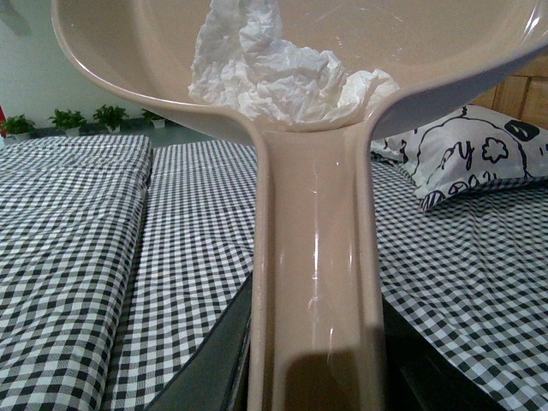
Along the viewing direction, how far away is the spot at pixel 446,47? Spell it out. Sixteen centimetres
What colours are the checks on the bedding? Black and white
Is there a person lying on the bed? No, nobody is.
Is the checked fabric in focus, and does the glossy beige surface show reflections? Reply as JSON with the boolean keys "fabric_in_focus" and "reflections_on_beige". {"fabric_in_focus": true, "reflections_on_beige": true}
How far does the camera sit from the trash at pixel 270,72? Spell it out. Fourteen centimetres
